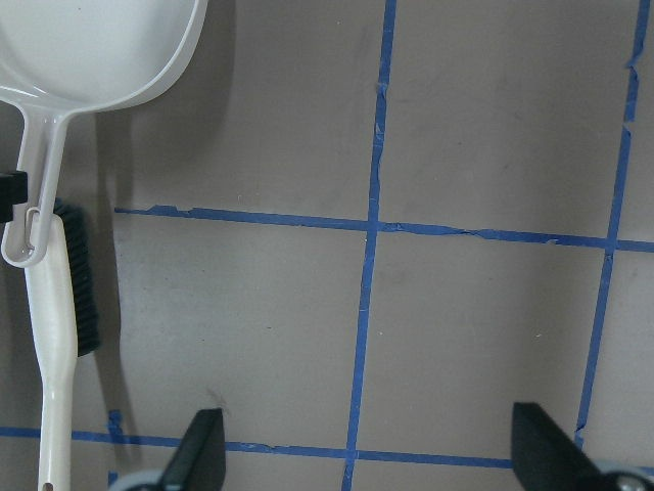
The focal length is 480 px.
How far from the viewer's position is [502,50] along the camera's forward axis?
0.438 meters

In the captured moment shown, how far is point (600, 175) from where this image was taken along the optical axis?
0.456 metres

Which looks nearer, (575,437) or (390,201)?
(390,201)

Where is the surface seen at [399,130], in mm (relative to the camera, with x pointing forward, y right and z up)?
(448, 66, 109)

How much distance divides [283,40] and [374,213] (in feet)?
0.591

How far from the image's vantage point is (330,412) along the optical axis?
490 mm

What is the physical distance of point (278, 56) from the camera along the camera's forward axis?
0.438 metres

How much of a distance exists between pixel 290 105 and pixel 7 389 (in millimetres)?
405

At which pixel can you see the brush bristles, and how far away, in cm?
(81, 277), 45.3 cm

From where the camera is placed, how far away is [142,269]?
0.465 m

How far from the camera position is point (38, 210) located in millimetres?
377

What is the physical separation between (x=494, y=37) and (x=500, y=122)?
0.077 metres

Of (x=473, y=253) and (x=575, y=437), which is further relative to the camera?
(x=575, y=437)

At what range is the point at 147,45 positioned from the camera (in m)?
0.434

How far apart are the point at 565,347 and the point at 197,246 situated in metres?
0.383

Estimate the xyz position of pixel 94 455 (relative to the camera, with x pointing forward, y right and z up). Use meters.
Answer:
(0.494, -0.245, -0.219)

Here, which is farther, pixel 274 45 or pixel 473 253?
pixel 473 253

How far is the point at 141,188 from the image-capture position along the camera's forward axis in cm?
45.4
